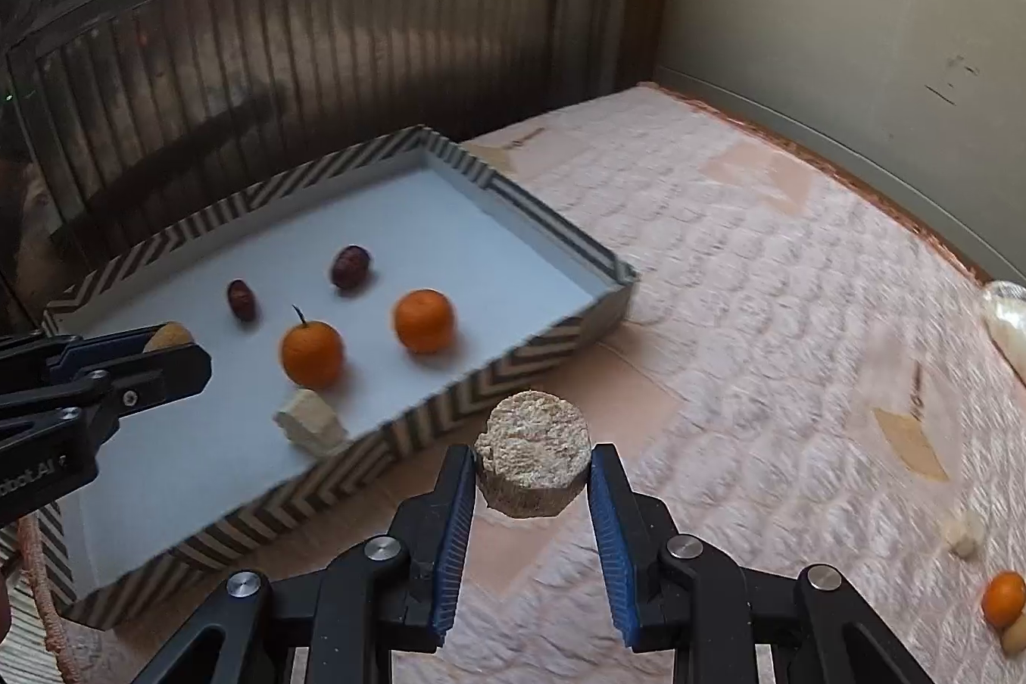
If the brown fruit @ (352, 263) were picked up and set down at the pale crumbly round chunk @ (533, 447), it would have traveled across the image to the right.
Vertical direction in the photo, the brown fruit @ (352, 263) to the pale crumbly round chunk: down.
In image terms, the vertical direction the pale crumbly round chunk must move to reach the orange @ (424, 317) is up.
